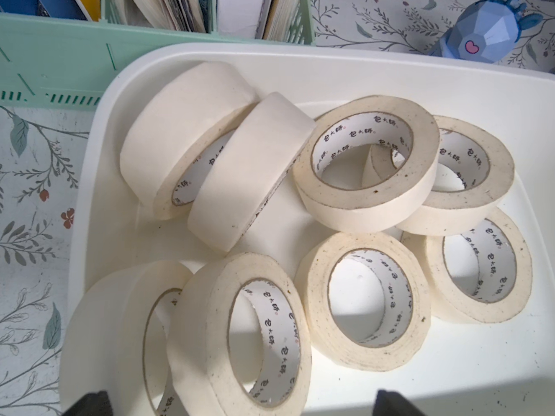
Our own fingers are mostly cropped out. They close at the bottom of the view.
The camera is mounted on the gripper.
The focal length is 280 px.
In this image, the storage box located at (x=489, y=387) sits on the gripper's right.
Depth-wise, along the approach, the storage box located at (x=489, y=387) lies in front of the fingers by 0.13 m.
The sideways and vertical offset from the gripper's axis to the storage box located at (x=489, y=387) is 0.25 m to the right and 0.16 m down.
